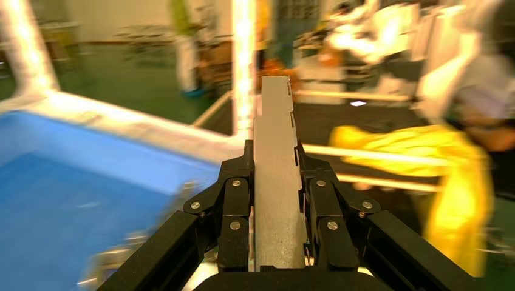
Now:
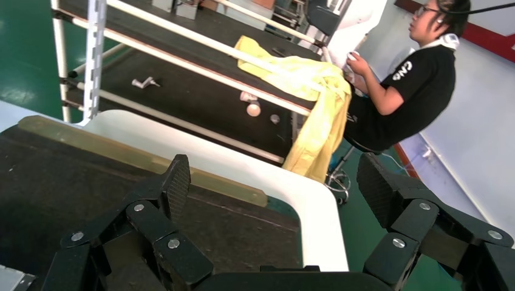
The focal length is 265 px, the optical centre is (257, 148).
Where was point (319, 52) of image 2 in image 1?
[414, 107]
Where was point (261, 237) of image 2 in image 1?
out of view
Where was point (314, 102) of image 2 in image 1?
[438, 177]
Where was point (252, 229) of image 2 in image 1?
out of view
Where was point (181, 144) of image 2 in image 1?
hidden
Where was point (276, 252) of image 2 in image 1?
out of view
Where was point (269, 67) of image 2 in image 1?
[379, 155]
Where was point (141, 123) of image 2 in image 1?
hidden
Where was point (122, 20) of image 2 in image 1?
hidden
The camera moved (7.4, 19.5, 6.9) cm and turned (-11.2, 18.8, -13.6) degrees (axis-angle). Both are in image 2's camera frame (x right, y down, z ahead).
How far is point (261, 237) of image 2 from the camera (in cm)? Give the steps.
In image 1: out of view, so can't triangulate
Depth ≈ 46.8 cm
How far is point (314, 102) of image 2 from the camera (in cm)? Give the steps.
In image 1: (438, 177)
Lens distortion: small
Without the rotation = (438, 177) rotated by (11.2, -18.8, 13.6) degrees = (326, 151)
Shift in y = 151 - 102 = 49 px
Pixels from centre = 151 - 148 = 3 px
Depth = (focal length · move down - pixels from centre · move ahead) / shift = (265 · 19.5 - 3 · 6.9) / 49 = (5167.5 - 20.7) / 49 = 5146.8 / 49 = 105.0 cm
